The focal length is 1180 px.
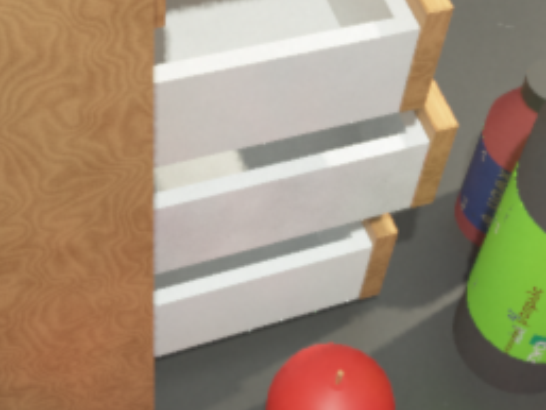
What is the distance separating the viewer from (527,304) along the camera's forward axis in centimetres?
58.7

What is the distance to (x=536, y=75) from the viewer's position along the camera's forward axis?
0.620 metres

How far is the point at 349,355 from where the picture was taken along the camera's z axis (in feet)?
1.977

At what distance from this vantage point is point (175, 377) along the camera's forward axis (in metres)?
0.652

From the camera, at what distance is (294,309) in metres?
0.651

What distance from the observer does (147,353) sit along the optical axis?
1.877ft

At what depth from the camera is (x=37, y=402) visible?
573mm
